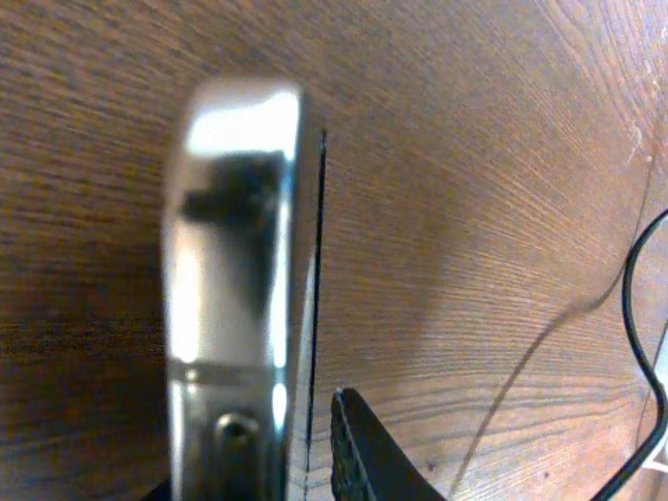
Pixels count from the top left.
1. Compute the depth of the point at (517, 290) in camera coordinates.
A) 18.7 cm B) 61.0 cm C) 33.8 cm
A)
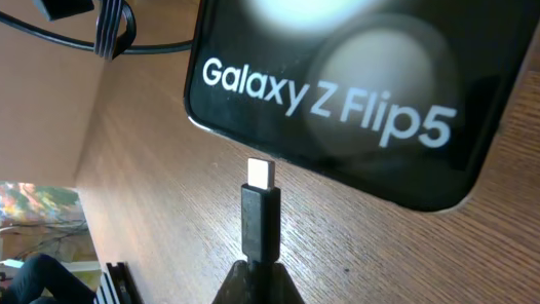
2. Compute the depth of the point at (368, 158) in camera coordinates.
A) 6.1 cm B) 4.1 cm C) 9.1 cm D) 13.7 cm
A)
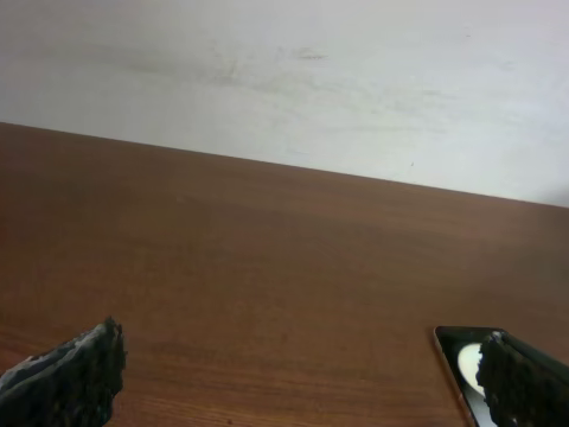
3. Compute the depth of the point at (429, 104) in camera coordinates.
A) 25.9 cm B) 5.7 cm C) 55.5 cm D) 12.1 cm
C)
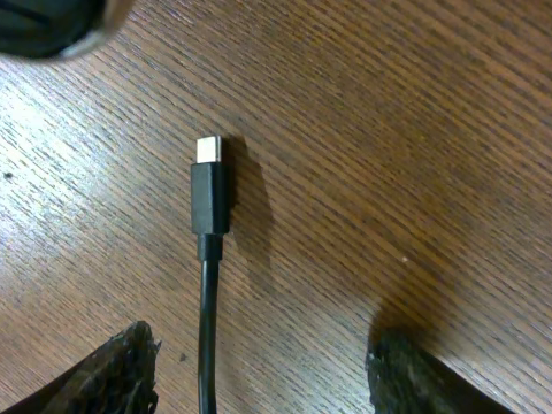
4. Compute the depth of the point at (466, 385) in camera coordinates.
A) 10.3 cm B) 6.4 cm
B)
